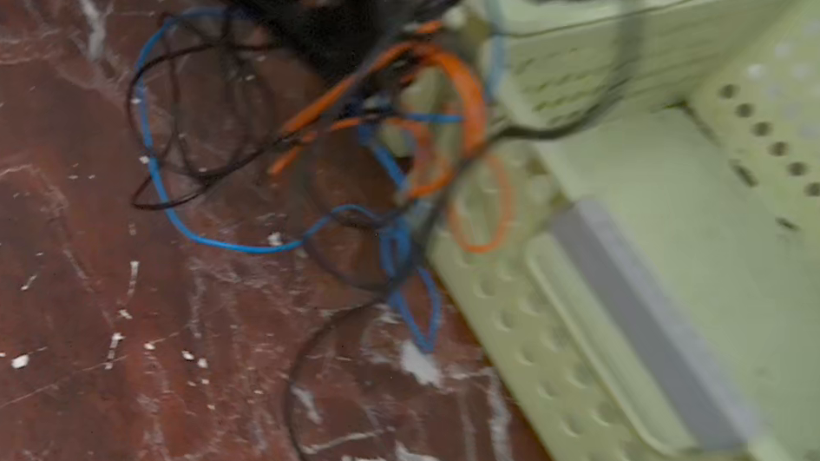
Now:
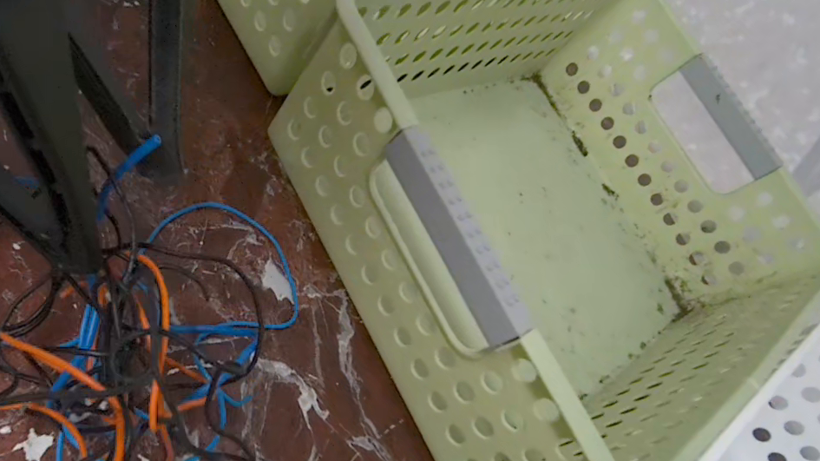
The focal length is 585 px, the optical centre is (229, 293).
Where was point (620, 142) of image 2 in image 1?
[798, 169]
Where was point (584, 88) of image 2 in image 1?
[746, 111]
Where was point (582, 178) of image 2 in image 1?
[752, 213]
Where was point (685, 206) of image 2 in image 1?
out of view
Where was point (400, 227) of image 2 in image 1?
[567, 305]
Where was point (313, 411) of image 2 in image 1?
out of view
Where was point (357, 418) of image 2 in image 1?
out of view
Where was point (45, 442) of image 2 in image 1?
out of view
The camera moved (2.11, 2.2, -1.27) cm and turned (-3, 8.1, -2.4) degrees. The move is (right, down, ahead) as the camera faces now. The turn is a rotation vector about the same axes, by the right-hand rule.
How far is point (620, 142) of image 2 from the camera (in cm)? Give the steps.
Match in image 1: (798, 169)
Lens distortion: small, but non-square pixels can throw off triangulation
Estimated depth ≈ 40.7 cm
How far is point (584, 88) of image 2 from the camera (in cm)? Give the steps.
Match in image 1: (746, 111)
Lens distortion: small, but non-square pixels can throw off triangulation
Estimated depth ≈ 41.5 cm
